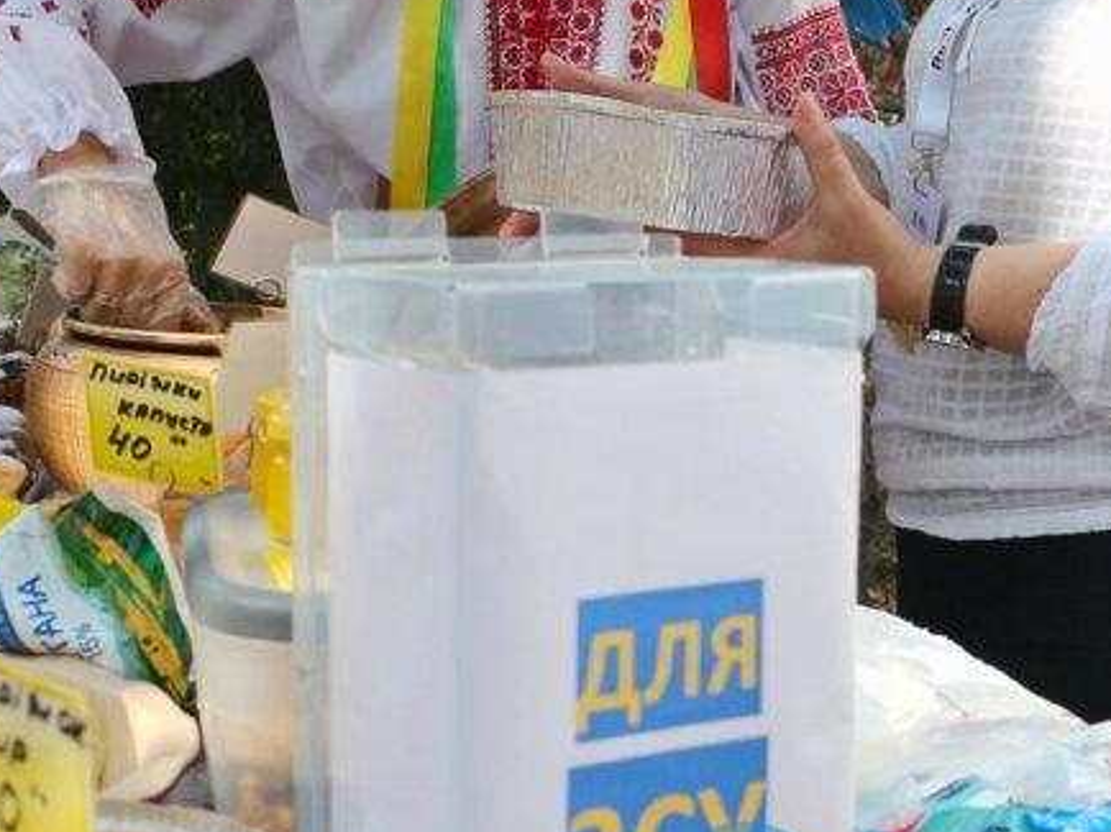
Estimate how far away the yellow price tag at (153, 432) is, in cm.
153.1
